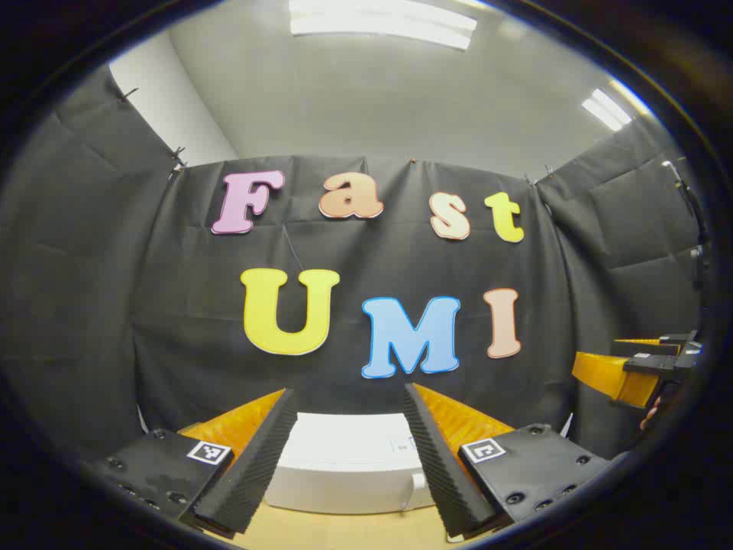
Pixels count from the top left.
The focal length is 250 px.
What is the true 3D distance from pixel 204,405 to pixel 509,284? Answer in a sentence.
distance from pixel 204,405 to pixel 509,284 is roughly 126.0 cm

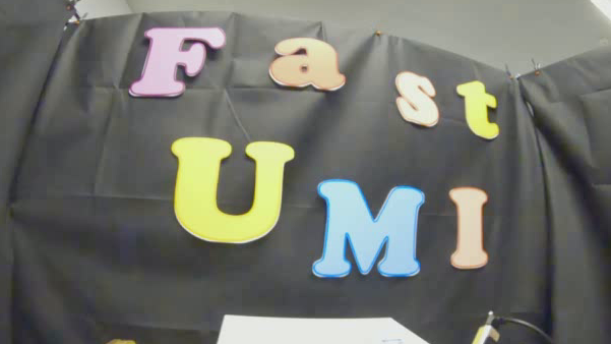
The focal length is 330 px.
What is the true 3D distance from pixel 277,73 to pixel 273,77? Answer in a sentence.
distance from pixel 277,73 to pixel 273,77 is roughly 2.1 cm

